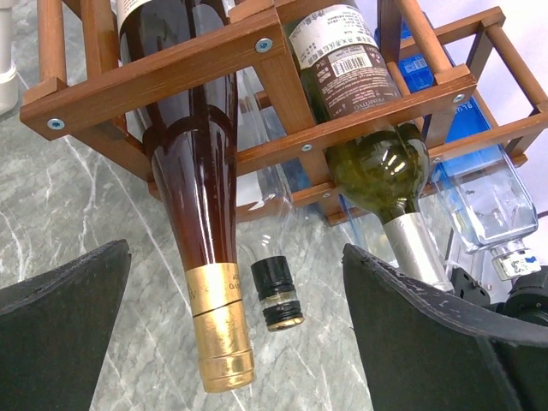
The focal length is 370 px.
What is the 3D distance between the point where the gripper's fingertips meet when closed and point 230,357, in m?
0.07

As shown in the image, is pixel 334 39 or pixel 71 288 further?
pixel 334 39

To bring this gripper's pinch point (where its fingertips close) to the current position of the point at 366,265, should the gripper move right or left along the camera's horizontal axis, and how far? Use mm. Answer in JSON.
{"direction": "right", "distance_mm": 46}

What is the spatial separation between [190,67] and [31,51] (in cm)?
29.2

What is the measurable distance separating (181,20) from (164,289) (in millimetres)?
213

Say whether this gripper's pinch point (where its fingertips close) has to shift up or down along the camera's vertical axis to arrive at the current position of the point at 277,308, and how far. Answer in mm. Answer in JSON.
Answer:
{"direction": "down", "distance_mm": 57}

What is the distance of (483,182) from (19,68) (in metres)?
0.46

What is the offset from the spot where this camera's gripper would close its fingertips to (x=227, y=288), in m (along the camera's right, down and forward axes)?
(-0.009, 0.025, 0.044)

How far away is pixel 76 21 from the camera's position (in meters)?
0.39

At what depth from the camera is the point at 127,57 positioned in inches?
8.31

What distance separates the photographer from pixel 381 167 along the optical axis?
27.9 cm

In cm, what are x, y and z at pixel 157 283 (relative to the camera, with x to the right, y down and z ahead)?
(-10.1, 6.8, 31.5)

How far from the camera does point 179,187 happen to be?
0.665ft

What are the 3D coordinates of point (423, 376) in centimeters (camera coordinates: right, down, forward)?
(3.2, 3.7, 8.2)

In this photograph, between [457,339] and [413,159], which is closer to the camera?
[457,339]

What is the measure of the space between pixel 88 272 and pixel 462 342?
9.9cm

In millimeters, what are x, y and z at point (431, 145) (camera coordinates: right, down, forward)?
(139, -53, 337)

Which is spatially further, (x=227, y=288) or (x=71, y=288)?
(x=227, y=288)

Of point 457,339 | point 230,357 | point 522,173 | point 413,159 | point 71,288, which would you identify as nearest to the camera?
point 457,339

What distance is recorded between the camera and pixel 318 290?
15.93 inches

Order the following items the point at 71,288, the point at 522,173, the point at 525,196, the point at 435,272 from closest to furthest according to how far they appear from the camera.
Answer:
the point at 71,288 < the point at 435,272 < the point at 525,196 < the point at 522,173

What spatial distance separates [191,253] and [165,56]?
0.322 feet

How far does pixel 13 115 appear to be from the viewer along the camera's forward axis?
1.021ft

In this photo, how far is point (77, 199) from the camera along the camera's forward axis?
0.31 meters

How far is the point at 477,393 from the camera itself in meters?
0.06

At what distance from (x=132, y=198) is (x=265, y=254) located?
0.468 feet

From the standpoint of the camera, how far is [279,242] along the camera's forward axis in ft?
0.98
